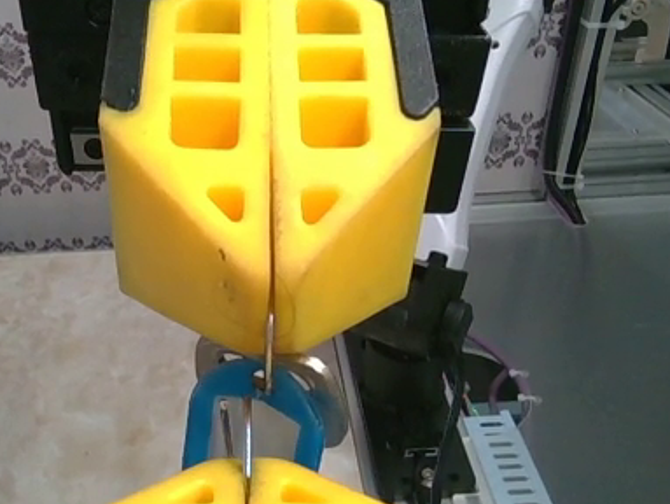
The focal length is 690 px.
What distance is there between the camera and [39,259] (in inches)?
28.90

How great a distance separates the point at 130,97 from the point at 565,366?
584mm

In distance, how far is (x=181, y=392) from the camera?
1.900ft

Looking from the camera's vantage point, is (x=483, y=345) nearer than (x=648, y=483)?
No

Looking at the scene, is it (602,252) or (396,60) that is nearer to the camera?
(396,60)

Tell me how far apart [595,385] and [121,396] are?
1.309 feet

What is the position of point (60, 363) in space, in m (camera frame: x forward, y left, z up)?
(0.601, 0.250, -0.102)

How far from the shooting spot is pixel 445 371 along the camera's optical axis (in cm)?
54.3

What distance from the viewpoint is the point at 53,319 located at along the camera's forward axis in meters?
0.652

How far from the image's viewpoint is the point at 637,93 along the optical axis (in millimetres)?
1139

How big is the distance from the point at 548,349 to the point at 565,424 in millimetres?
87

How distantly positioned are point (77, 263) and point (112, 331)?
13.0 cm

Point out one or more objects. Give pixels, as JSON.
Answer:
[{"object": "round silver tag", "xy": [326, 398]}, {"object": "blue-headed key", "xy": [202, 422]}, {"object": "keyring", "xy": [268, 345]}]

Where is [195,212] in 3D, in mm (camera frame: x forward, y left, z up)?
(90, 19, 5)

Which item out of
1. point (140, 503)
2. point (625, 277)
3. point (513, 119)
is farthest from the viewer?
point (513, 119)

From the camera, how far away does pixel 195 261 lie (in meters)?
0.094

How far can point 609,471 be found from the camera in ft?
1.756

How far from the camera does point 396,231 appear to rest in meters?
0.105
